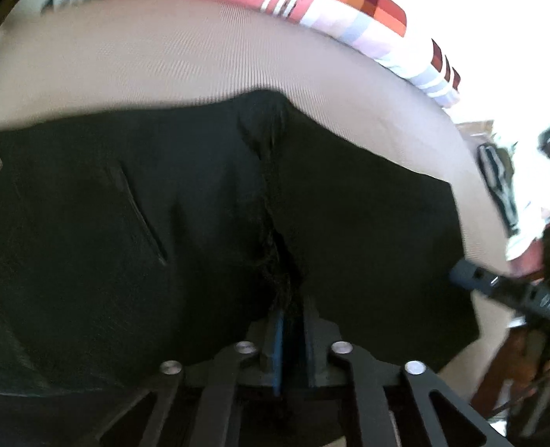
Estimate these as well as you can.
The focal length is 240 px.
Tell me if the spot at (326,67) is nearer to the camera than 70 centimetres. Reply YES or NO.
YES.
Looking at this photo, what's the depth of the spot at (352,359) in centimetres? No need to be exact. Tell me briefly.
In this image, the depth of the spot at (352,359) is roughly 7 centimetres.
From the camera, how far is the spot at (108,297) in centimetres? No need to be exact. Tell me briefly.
In this image, the depth of the spot at (108,297) is roughly 9 centimetres.
